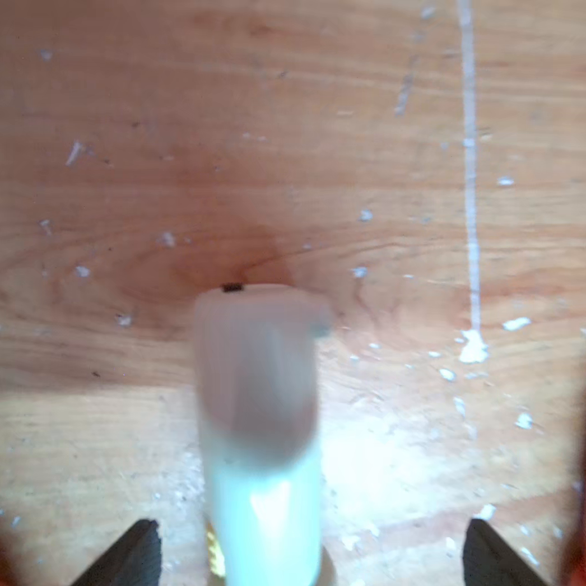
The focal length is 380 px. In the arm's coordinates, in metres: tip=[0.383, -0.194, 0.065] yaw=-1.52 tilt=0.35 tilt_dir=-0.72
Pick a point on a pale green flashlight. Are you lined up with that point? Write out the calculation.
Pale green flashlight: at (258, 524)
Going straight down, the gripper lands at: (298, 504)
Gap right in the picture ≈ -0.011 m
Gap up in the picture ≈ -0.003 m
Picture right, in the arm's axes = (cos(yaw), sin(yaw)) = (cos(-1.52), sin(-1.52)) = (0.051, -0.999)
Picture up, in the arm's axes = (-sin(yaw), cos(yaw)) = (0.999, 0.051)
Move = gap right × picture right + gap up × picture up = -0.011 × (0.051, -0.999) + (-0.003) × (0.999, 0.051) = (-0.004, 0.011) m
New position = tip + move = (0.383, -0.194) + (-0.004, 0.011) = (0.379, -0.183) m
Length of the move = √((-0.004)² + 0.011²) = 0.012 m
Lined up (within 0.02 m)? 0.012 < 0.02, so yes
